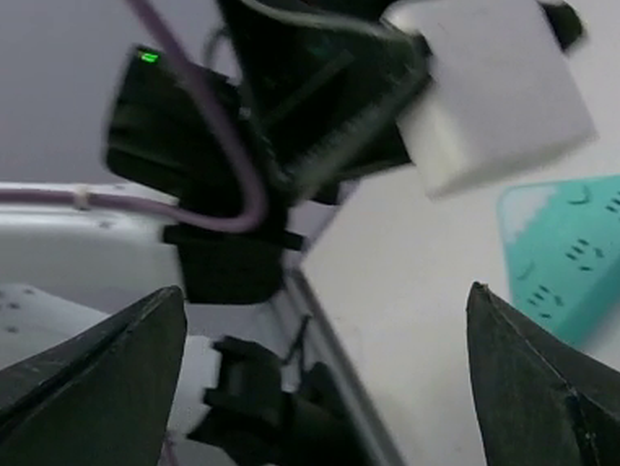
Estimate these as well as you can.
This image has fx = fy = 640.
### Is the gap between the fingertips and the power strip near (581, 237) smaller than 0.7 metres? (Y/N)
Y.

